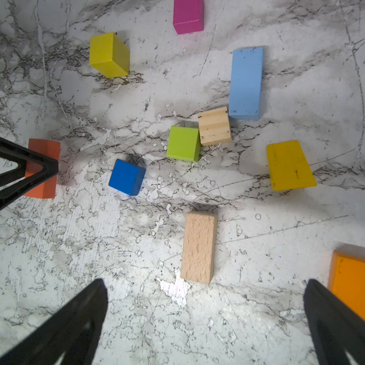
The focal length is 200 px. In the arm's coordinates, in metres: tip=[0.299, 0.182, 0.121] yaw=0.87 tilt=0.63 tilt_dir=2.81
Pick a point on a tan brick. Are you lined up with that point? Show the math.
Tan brick: pixel (198, 248)
Spot straight below the gripper: (232, 244)
Gap right in the image ≈ -0.030 m
Gap up in the image ≈ -0.002 m
Image right, in the arm's axes = (cos(yaw), sin(yaw)) = (cos(0.87), sin(0.87)) = (0.645, 0.764)
Image up, in the arm's axes = (-sin(yaw), cos(yaw)) = (-0.764, 0.645)
Move = gap right × image right + gap up × image up = -0.030 × (0.645, 0.764) + (-0.002) × (-0.764, 0.645) = (-0.018, -0.024) m
Goal = tip + move = (0.299, 0.182) + (-0.018, -0.024) = (0.281, 0.158) m
Distance to move = √((-0.018)² + (-0.024)²) = 0.030 m
Lined up (within 0.02 m)? 0.030 ≥ 0.02, so no
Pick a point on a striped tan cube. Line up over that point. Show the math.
Striped tan cube: pixel (214, 125)
Spot straight below the gripper: (232, 244)
Gap right in the image ≈ -0.014 m
Gap up in the image ≈ 0.106 m
Image right, in the arm's axes = (cos(yaw), sin(yaw)) = (cos(0.87), sin(0.87)) = (0.645, 0.764)
Image up, in the arm's axes = (-sin(yaw), cos(yaw)) = (-0.764, 0.645)
Move = gap right × image right + gap up × image up = -0.014 × (0.645, 0.764) + 0.106 × (-0.764, 0.645) = (-0.090, 0.058) m
Goal = tip + move = (0.299, 0.182) + (-0.090, 0.058) = (0.209, 0.240) m
Distance to move = √((-0.090)² + 0.058²) = 0.107 m
Lined up already (within 0.02 m)? 0.107 ≥ 0.02, so no
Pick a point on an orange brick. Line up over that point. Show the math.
Orange brick: pixel (354, 284)
Spot straight below the gripper: (232, 244)
Gap right in the image ≈ 0.097 m
Gap up in the image ≈ -0.023 m
Image right, in the arm's axes = (cos(yaw), sin(yaw)) = (cos(0.87), sin(0.87)) = (0.645, 0.764)
Image up, in the arm's axes = (-sin(yaw), cos(yaw)) = (-0.764, 0.645)
Move = gap right × image right + gap up × image up = 0.097 × (0.645, 0.764) + (-0.023) × (-0.764, 0.645) = (0.080, 0.059) m
Goal = tip + move = (0.299, 0.182) + (0.080, 0.059) = (0.379, 0.241) m
Distance to move = √(0.080² + 0.059²) = 0.099 m
Lined up already (within 0.02 m)? 0.099 ≥ 0.02, so no
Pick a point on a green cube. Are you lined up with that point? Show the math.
Green cube: pixel (183, 144)
Spot straight below the gripper: (232, 244)
Gap right in the image ≈ -0.045 m
Gap up in the image ≈ 0.092 m
Image right, in the arm's axes = (cos(yaw), sin(yaw)) = (cos(0.87), sin(0.87)) = (0.645, 0.764)
Image up, in the arm's axes = (-sin(yaw), cos(yaw)) = (-0.764, 0.645)
Move = gap right × image right + gap up × image up = -0.045 × (0.645, 0.764) + 0.092 × (-0.764, 0.645) = (-0.099, 0.025) m
Goal = tip + move = (0.299, 0.182) + (-0.099, 0.025) = (0.200, 0.207) m
Distance to move = √((-0.099)² + 0.025²) = 0.102 m
Lined up (within 0.02 m)? 0.102 ≥ 0.02, so no
